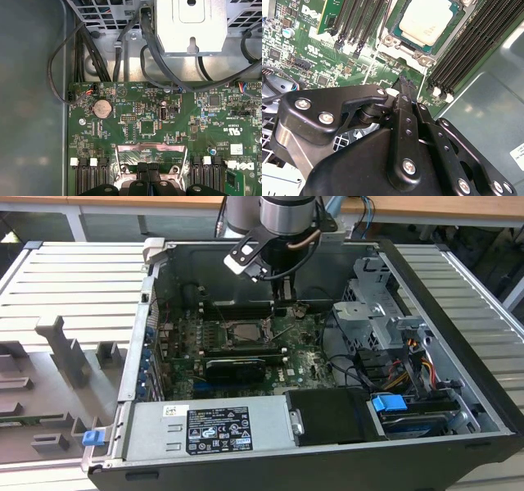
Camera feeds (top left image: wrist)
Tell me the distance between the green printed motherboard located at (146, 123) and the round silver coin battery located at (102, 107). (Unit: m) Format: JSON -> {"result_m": 0.05}
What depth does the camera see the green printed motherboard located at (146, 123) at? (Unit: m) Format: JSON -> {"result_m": 0.21}
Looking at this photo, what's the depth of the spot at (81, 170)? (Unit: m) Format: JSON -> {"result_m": 0.21}
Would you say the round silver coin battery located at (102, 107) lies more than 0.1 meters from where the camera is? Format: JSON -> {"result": true}
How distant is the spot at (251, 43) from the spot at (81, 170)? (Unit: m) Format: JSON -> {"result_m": 0.24}
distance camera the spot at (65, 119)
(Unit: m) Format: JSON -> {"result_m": 0.21}
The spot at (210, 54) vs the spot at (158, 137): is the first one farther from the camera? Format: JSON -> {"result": false}
